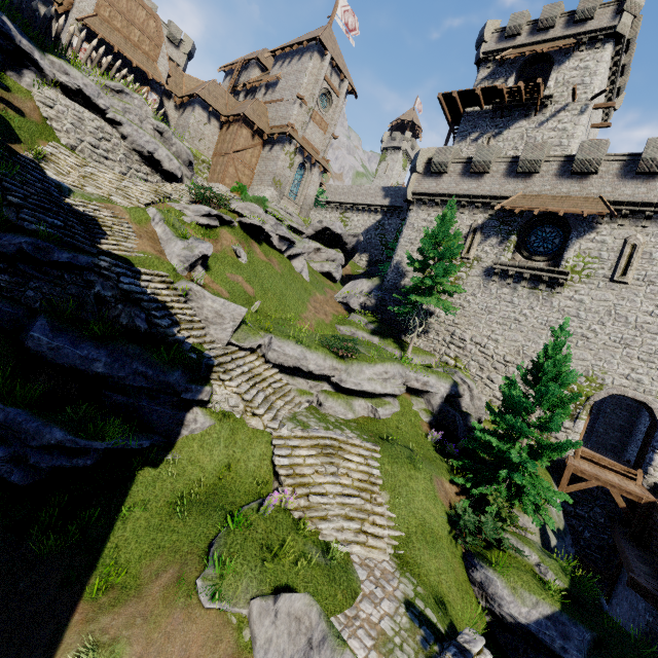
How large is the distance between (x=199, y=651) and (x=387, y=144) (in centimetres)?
8168

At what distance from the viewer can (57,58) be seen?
16578 millimetres

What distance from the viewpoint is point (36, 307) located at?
9375mm

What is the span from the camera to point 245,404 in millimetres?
11398

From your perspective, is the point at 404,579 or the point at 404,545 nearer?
the point at 404,579

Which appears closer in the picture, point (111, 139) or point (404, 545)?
point (404, 545)

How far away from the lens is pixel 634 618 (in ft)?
38.1

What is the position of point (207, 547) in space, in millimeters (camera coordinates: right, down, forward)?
(-2847, 5105, 7688)

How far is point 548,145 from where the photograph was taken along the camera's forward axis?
20562mm

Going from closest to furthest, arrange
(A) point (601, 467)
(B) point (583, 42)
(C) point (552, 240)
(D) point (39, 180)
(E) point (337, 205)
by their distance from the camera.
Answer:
(D) point (39, 180)
(A) point (601, 467)
(C) point (552, 240)
(B) point (583, 42)
(E) point (337, 205)

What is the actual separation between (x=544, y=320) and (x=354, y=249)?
65.7 ft

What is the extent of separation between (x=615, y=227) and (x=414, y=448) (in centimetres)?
1746

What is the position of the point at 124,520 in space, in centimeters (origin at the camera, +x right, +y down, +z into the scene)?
(-506, 476, 816)

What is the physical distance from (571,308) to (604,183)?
7.42m

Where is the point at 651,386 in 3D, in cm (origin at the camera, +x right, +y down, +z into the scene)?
(1649, 292, 1683)

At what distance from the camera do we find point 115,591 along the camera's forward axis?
6.84 metres

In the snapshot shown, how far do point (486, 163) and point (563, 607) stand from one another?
23643 mm

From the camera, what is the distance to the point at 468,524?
35.8ft

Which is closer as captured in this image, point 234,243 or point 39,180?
point 39,180

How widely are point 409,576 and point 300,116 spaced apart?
35870mm

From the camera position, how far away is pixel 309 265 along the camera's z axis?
3038cm

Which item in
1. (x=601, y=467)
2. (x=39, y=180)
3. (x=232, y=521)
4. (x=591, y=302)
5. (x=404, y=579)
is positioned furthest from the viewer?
(x=591, y=302)

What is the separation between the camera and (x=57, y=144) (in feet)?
53.3
